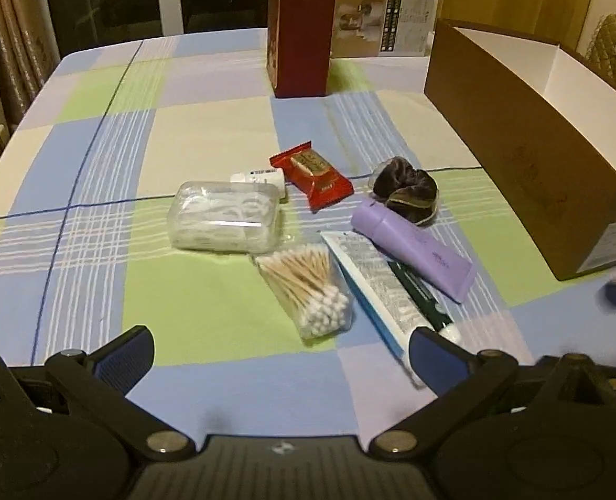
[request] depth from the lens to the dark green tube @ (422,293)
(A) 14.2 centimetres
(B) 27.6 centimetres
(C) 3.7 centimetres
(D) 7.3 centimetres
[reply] (B)
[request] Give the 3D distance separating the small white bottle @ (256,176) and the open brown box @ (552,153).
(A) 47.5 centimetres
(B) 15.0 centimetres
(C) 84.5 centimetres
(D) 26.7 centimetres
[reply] (D)
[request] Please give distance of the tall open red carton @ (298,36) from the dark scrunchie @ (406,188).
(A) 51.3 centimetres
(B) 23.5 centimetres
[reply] (B)
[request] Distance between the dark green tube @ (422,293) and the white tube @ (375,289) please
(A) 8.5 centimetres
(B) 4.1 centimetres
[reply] (B)
